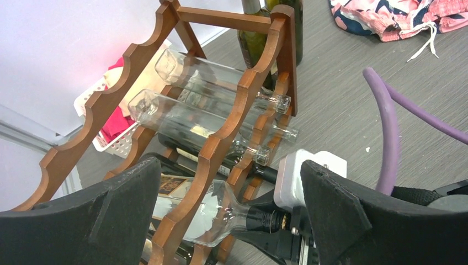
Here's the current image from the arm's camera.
<question>Quick one: fingertip distance to the wine bottle seen at x=265, y=172?
1: 0.315 m
2: 0.654 m
3: 0.073 m
4: 0.152 m</question>
<answer>1</answer>
<question>Tell me how much farther the gripper must advance to line up with the dark brown scalloped rack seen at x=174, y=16.
1: 2.890 m
2: 0.334 m
3: 1.408 m
4: 0.686 m</question>
<answer>2</answer>
<question>The dark brown scalloped rack, relative to the gripper: left side or right side?
1: left
2: right</question>
<answer>1</answer>
